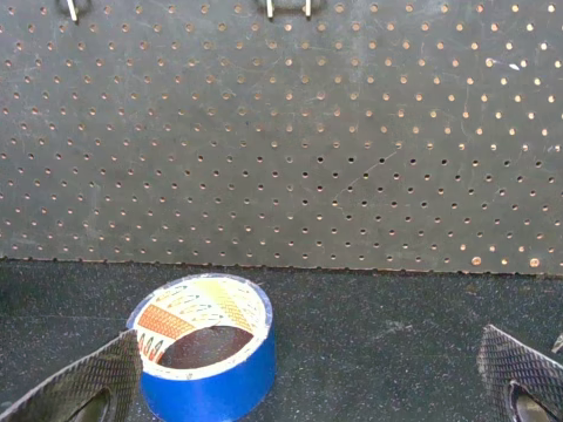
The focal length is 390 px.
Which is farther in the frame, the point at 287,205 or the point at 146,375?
the point at 287,205

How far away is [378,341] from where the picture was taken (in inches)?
11.00

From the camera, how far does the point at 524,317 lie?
28.7cm

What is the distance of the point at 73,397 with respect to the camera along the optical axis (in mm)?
73

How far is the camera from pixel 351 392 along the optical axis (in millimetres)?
246

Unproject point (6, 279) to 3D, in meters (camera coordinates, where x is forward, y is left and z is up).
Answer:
(0.370, 0.252, -0.063)

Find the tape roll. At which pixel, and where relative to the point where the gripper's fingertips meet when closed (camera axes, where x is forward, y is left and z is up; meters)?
(207,342), offset (0.192, 0.063, -0.067)

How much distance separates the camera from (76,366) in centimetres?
7.6

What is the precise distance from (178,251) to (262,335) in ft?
0.544

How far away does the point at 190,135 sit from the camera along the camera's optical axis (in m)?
0.328

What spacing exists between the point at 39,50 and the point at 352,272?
0.320m

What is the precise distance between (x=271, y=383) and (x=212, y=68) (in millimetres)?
236

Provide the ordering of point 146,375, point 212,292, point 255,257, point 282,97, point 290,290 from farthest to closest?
point 255,257 → point 290,290 → point 282,97 → point 212,292 → point 146,375

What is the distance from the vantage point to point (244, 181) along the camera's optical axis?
0.335 meters

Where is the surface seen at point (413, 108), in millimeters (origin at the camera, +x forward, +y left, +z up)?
(290, -102, 79)

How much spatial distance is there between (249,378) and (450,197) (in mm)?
211

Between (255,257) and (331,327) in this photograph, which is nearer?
(331,327)

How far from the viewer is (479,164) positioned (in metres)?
0.295
